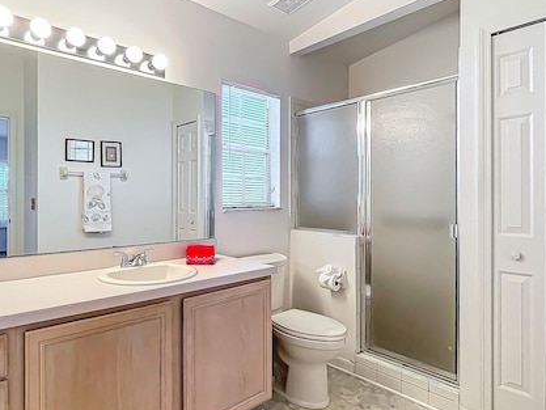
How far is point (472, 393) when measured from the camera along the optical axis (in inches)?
84.5

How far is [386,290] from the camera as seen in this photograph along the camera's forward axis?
259 cm

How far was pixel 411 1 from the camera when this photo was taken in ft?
7.50

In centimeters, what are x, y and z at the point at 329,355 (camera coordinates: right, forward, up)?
(30, 218, -85)

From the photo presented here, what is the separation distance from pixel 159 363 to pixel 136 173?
1035 millimetres

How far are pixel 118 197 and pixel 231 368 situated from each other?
1.07 metres

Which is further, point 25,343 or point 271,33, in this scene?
point 271,33

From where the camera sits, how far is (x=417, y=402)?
236cm

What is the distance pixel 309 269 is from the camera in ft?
9.57

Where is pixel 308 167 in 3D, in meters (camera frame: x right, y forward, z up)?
(0.26, 2.99, 0.31)

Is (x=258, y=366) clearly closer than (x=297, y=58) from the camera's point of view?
Yes

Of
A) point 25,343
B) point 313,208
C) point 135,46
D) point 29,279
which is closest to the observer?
point 25,343

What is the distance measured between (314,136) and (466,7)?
1230 millimetres

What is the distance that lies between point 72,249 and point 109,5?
1.31m

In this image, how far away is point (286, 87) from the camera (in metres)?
2.91

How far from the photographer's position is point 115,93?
6.24ft

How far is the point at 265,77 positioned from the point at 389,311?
186 centimetres

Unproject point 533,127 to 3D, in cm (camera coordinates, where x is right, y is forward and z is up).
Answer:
(125, 195, 38)

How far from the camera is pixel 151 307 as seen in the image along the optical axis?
1483 mm

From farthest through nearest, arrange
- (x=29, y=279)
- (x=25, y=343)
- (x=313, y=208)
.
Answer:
1. (x=313, y=208)
2. (x=29, y=279)
3. (x=25, y=343)

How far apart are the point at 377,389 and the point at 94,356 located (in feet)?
6.18

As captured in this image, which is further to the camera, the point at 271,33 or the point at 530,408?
the point at 271,33

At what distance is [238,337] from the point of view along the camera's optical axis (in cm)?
187
